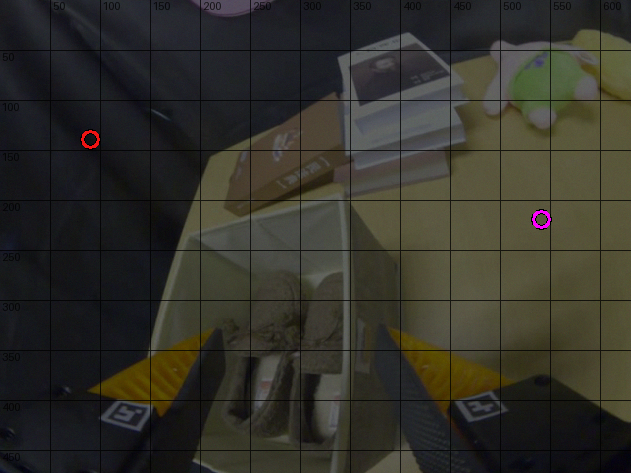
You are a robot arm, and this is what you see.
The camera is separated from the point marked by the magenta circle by 30 centimetres.
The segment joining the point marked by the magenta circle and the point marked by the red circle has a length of 100 centimetres.
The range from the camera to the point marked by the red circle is 65 centimetres.
